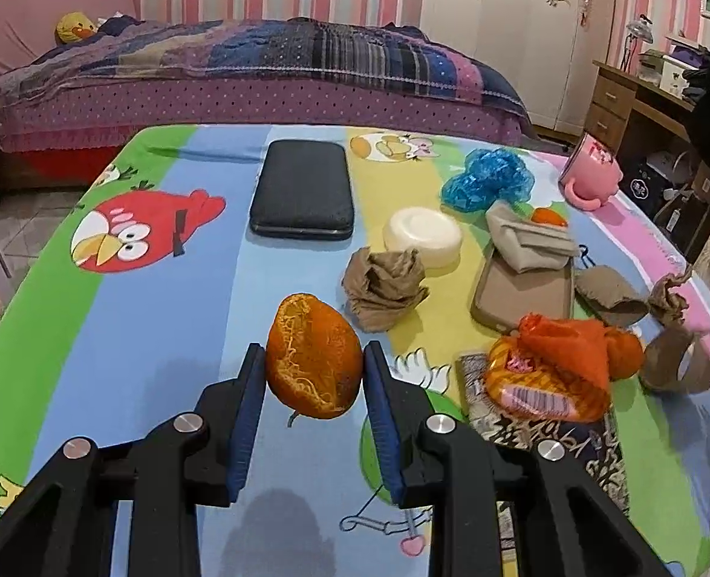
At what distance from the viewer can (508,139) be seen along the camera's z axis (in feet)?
3.50

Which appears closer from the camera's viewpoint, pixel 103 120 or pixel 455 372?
pixel 455 372

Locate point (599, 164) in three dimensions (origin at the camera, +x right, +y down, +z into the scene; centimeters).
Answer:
(30.5, -14.2, 36.9)

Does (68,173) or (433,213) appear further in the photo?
(68,173)

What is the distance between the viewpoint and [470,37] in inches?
77.69

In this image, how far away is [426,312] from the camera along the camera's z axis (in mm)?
237

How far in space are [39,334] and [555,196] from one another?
521 millimetres

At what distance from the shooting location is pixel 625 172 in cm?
166.7

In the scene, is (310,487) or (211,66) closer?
(310,487)

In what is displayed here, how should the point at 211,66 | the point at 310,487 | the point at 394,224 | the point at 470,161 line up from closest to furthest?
the point at 310,487, the point at 394,224, the point at 470,161, the point at 211,66

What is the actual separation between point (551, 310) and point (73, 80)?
4.527 feet

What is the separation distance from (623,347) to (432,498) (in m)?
0.20

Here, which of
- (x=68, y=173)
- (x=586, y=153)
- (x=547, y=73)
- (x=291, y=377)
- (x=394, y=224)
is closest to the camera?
(x=291, y=377)

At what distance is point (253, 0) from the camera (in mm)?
2152

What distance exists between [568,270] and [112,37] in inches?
95.34

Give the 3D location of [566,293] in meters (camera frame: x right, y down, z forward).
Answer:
(0.167, 0.007, 0.261)

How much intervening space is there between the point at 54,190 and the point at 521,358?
166.8cm

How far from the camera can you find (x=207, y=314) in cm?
20.9

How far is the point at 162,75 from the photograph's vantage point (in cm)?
87.2

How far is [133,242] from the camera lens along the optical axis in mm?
247

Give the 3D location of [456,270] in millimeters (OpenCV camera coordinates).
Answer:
(75, -12, 271)

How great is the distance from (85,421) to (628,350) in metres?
0.32

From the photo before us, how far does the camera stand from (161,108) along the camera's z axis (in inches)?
36.94
